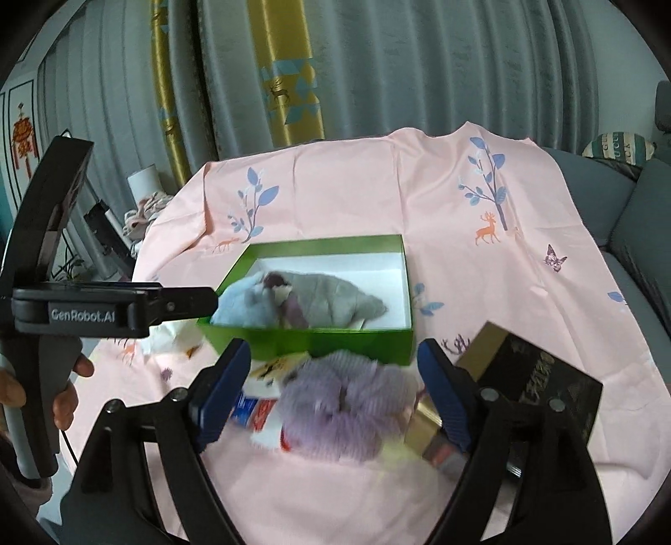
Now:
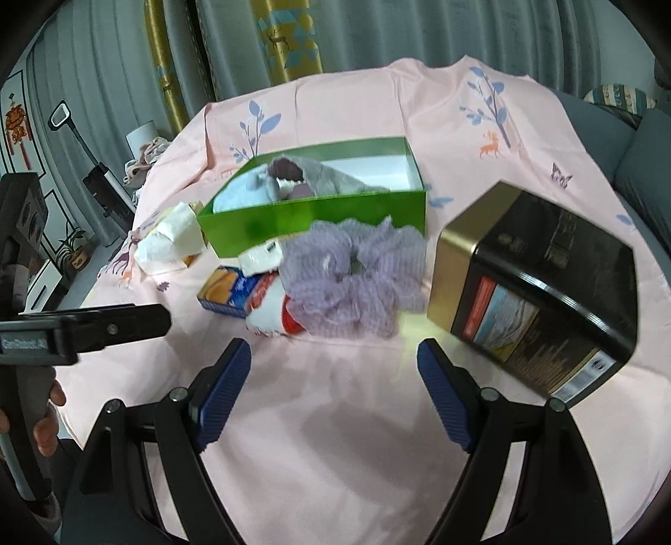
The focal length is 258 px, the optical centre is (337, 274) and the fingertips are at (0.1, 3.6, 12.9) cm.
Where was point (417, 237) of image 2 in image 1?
[401, 377]
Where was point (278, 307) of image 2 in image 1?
[277, 435]
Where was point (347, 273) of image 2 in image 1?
[335, 411]
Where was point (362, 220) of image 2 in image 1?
[353, 350]
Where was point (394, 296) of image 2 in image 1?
[376, 432]
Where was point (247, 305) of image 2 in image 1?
[250, 423]
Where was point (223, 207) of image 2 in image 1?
[220, 319]
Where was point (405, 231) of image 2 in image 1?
[390, 371]
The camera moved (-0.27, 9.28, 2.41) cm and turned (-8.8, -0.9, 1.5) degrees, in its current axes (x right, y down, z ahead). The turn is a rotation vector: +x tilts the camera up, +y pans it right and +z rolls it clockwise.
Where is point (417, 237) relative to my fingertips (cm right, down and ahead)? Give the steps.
In image 1: (401, 377)
Lens distortion: too large to triangulate
Depth by eye ≈ 21.0 cm
Right of the camera ≈ 6.8 cm
Down from the camera ≈ -3.1 cm
Offset = (right, down, depth) - fingertips = (6.8, -3.1, 21.0) - (0.1, 3.6, 12.9) = (6.7, -6.7, 8.1) cm
Would the fingertips close on that exact spot? no
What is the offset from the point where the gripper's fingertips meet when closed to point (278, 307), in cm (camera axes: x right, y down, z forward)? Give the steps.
In image 1: (277, 435)
Lens distortion: too large to triangulate
Depth by eye ≈ 20.2 cm
Right of the camera = (x - centre x) · depth / focal length = (278 - 337) · 20.2 / 258 = -4.6 cm
Down from the camera = (y - centre y) · depth / focal length = (307 - 274) · 20.2 / 258 = 2.6 cm
Offset = (right, down, depth) - fingertips = (-4.6, 2.6, 20.2) - (0.1, 3.6, 12.9) = (-4.7, -1.0, 7.3) cm
Would the fingertips close on that exact spot? no
